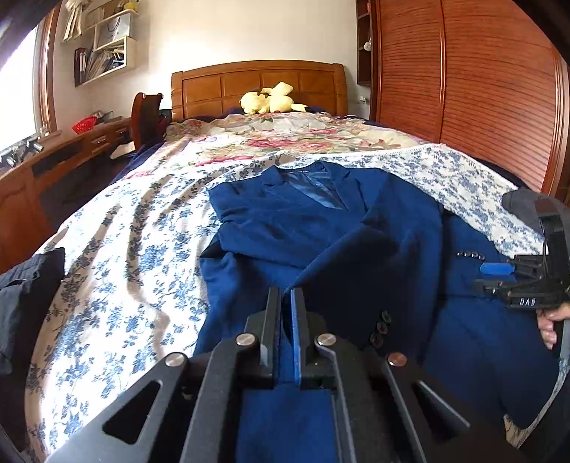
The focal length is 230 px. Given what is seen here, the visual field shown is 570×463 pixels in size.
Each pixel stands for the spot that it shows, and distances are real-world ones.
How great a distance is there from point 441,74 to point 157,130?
67.68 inches

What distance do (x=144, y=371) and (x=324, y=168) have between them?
57.6cm

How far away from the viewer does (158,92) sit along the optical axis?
144.0 centimetres

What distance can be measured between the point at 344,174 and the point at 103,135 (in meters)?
1.618

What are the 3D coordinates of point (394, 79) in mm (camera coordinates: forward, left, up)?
(1182, -749, 1055)

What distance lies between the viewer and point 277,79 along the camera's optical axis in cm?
153.8

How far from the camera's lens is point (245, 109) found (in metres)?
1.441

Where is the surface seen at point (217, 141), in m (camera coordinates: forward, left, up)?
(1.030, 0.332, 0.444)

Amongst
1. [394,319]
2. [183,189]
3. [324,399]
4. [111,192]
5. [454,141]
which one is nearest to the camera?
[324,399]

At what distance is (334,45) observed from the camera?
4.894 ft

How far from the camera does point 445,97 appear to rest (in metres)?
0.814

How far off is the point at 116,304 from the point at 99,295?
0.045 meters

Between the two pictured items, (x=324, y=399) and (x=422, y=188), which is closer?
(x=324, y=399)

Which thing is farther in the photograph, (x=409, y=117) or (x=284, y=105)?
(x=284, y=105)

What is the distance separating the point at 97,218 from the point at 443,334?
0.661 metres

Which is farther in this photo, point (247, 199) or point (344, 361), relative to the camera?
point (247, 199)

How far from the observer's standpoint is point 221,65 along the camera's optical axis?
1.420m

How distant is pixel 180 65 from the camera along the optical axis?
136.0cm

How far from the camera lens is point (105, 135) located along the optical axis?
44.45 inches

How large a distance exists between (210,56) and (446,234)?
6.550ft

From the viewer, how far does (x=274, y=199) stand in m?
0.443

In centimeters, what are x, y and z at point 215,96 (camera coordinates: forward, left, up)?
(150.1, 54.3, 105.5)

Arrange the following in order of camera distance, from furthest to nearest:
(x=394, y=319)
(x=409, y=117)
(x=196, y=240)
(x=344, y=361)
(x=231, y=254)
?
(x=409, y=117)
(x=196, y=240)
(x=231, y=254)
(x=394, y=319)
(x=344, y=361)
